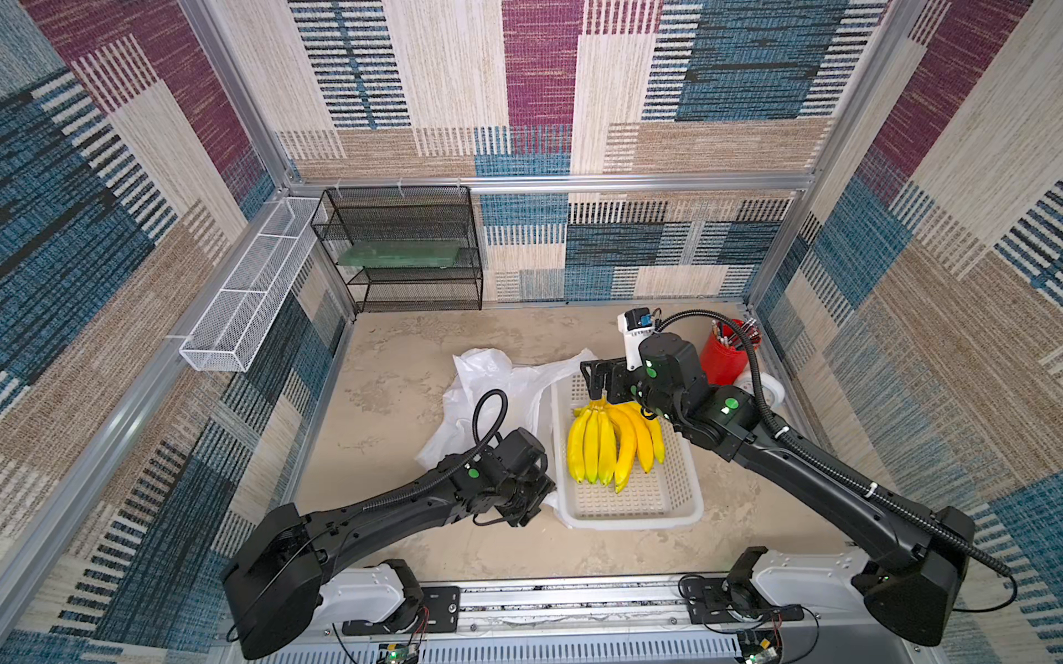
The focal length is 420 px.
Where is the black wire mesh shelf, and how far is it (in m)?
(397, 254), 0.958 m
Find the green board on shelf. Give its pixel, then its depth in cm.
(361, 254), 100.9 cm
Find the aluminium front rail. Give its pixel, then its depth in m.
(594, 620), 0.738 m
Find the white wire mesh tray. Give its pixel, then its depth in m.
(262, 292), 0.722 m
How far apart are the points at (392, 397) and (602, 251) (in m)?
0.67
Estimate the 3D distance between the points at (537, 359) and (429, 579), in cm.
55.2
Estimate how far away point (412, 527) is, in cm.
51.0
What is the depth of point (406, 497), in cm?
52.1
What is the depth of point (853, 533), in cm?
44.2
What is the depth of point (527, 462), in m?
0.64
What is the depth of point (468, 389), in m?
0.94
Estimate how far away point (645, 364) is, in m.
0.55
